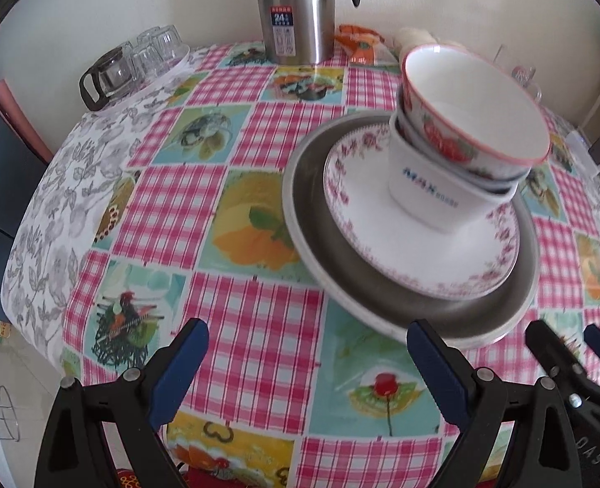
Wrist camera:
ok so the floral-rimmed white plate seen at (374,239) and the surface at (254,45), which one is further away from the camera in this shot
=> The surface at (254,45).
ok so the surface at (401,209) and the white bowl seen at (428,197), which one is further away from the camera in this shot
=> The surface at (401,209).
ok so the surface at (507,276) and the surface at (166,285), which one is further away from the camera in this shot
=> The surface at (166,285).
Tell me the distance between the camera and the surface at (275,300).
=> 211 mm.
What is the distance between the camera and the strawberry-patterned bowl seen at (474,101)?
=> 152 mm.
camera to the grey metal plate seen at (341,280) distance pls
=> 148 mm.
